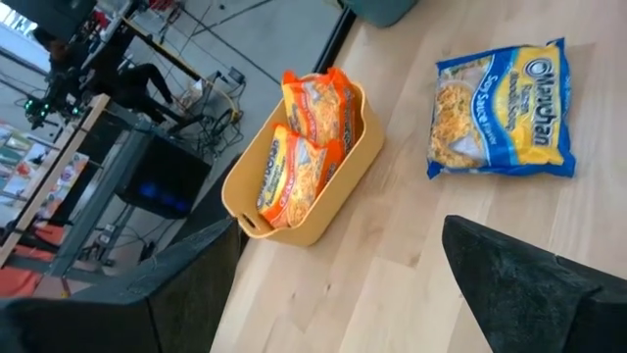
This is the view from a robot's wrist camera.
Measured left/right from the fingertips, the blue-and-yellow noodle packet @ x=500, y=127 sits 150 millimeters right.
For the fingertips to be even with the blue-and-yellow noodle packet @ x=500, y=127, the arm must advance 178 millimeters.
